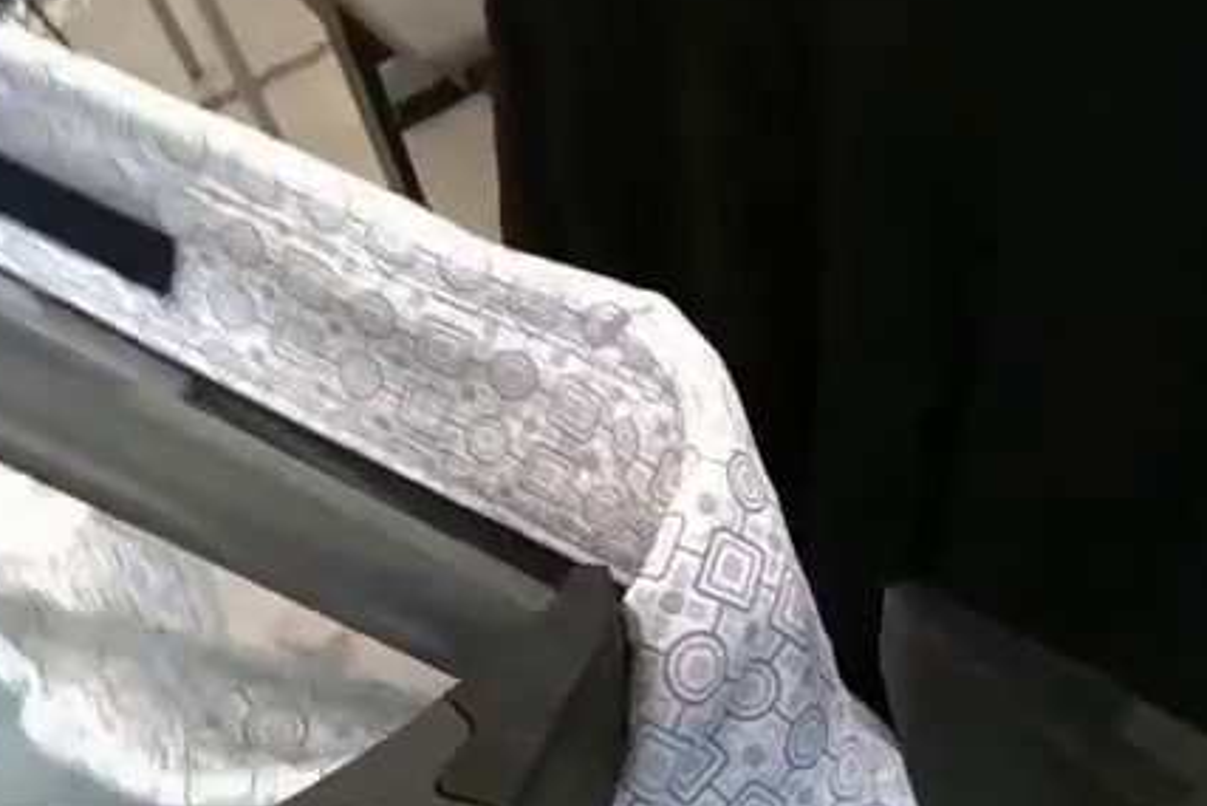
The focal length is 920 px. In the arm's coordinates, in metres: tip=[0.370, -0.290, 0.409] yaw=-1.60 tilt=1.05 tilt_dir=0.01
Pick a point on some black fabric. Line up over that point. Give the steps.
Black fabric: at (1098, 224)
Spot straight below the gripper: (760, 618)
Error right in the picture ~ 0.108 m
Error up in the picture ~ 0.164 m
Picture right, in the arm's axes = (cos(yaw), sin(yaw)) = (cos(-1.60), sin(-1.60)) = (-0.029, -1.000)
Picture up, in the arm's axes = (-sin(yaw), cos(yaw)) = (1.000, -0.029)
Move = error right * picture right + error up * picture up = 0.108 * (-0.029, -1.000) + 0.164 * (1.000, -0.029) = (0.161, -0.113) m
Target = tip + move = (0.370, -0.290) + (0.161, -0.113) = (0.531, -0.403) m
Distance to move = sqrt(0.161**2 + (-0.113)**2) = 0.197 m
Lined up before the move (within 0.02 m)? 0.197 >= 0.02, so no
